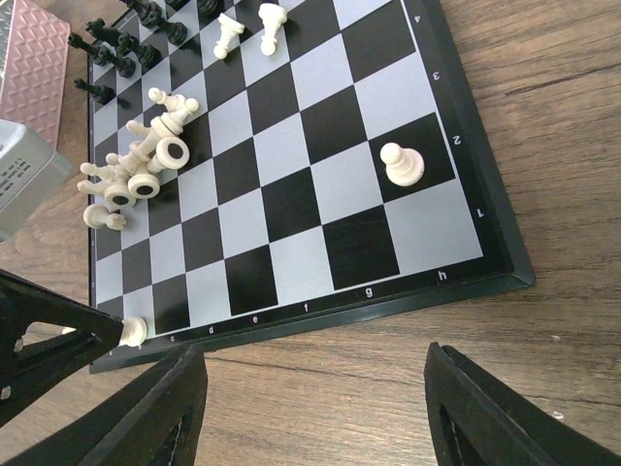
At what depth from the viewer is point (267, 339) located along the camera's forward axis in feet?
0.620

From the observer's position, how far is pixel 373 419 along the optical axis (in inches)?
6.74

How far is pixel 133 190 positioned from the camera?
24.0cm

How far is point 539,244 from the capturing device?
147mm

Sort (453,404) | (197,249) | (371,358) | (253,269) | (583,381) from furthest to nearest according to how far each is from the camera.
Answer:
(197,249), (253,269), (371,358), (583,381), (453,404)

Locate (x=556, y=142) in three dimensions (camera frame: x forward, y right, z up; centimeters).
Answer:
(15.0, 9.9, 3.6)

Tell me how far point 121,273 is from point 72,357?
0.077 metres

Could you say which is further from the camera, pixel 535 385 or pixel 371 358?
pixel 371 358

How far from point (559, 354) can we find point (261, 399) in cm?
14.3

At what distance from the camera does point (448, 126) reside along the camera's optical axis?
157 mm

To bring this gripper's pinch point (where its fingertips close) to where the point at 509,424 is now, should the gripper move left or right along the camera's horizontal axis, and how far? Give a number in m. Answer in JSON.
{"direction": "right", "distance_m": 0.031}

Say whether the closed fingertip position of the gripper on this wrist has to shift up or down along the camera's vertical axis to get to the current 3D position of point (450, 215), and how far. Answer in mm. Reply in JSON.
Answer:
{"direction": "up", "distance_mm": 42}

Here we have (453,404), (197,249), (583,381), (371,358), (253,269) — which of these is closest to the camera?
(453,404)

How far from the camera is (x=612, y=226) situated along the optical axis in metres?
0.136

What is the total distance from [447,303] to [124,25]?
1.085ft

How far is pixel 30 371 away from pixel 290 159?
0.529 ft

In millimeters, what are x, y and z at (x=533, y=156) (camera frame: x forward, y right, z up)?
(153, 92, 31)

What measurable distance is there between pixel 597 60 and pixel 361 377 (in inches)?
6.46

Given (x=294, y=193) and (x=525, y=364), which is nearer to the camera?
(x=525, y=364)

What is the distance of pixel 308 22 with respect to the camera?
0.675 ft

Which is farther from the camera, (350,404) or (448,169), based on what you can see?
(350,404)

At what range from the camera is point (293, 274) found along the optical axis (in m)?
0.185

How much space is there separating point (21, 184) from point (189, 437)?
0.385ft

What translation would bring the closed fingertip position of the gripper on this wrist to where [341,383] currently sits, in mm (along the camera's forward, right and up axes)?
(87, 14, -38)

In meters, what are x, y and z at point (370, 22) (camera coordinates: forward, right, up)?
(0.185, 0.030, 0.103)

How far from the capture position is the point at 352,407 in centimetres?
17.7

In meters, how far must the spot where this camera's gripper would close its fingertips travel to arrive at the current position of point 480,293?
0.080
